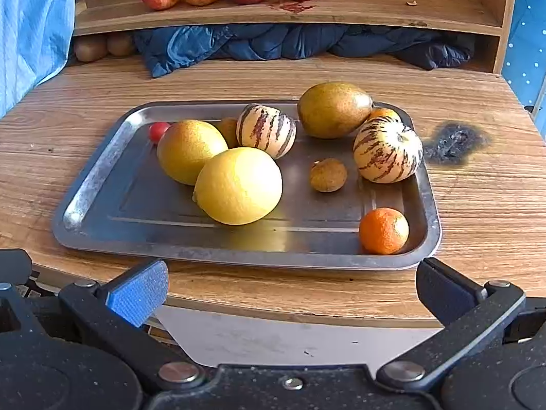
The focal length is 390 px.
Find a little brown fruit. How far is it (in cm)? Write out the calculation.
Pixel: (328, 174)
Opposite edges: (309, 175), (348, 175)
Size in pixels = 348 - 309 = 39 px
True size: about 3.0 cm
Distance from the camera = focal length * true size / size in pixels = 390 * 3.0 / 39 = 30.0 cm
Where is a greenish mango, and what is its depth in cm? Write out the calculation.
Pixel: (333, 109)
Opposite edges: (297, 110), (371, 110)
Size in pixels = 371 - 297 = 74 px
True size: about 6.7 cm
Distance from the camera = focal length * true size / size in pixels = 390 * 6.7 / 74 = 35.3 cm
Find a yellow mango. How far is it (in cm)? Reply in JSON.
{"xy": [190, 151], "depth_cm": 29.3}
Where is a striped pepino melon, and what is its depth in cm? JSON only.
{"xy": [386, 148], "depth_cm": 27.9}
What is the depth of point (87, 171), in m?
0.324
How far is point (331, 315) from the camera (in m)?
0.227
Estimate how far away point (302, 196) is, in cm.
31.0
